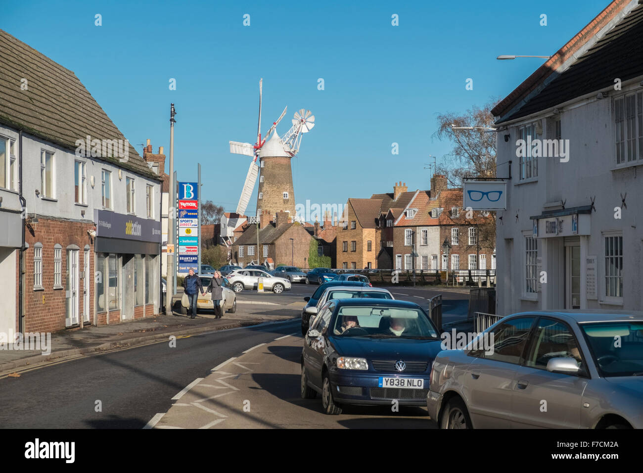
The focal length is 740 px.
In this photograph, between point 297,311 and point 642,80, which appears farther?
point 297,311

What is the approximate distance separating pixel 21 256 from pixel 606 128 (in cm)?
1529

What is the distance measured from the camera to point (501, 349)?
23.6 ft

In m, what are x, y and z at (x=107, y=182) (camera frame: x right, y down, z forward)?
(-7.92, -1.98, 27.41)

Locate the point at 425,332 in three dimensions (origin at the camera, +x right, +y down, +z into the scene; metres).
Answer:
(1.56, 1.45, 11.16)

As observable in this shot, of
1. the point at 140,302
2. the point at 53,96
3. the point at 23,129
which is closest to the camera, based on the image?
the point at 23,129

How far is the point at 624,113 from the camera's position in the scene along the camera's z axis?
16594mm

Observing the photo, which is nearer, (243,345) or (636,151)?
(636,151)

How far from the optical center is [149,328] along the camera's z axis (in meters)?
25.8

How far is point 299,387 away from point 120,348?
8.45 m

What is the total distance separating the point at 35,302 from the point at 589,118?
15584 mm

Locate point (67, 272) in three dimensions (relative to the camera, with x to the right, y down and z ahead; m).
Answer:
(-8.02, 1.15, 23.42)

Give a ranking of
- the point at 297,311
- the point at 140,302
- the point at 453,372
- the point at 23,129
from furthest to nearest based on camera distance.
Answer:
the point at 297,311
the point at 140,302
the point at 23,129
the point at 453,372

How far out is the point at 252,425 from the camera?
902 centimetres

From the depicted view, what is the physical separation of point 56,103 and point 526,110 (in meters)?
15.4

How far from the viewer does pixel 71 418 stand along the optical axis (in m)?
9.45

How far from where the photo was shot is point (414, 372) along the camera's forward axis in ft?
32.1

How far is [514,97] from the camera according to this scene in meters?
23.0

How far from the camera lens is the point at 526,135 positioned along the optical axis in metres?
21.5

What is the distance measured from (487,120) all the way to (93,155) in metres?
33.9

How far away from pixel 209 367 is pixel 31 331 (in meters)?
7.77

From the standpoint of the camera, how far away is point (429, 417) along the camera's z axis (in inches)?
410

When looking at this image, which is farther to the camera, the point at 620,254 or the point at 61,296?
the point at 61,296
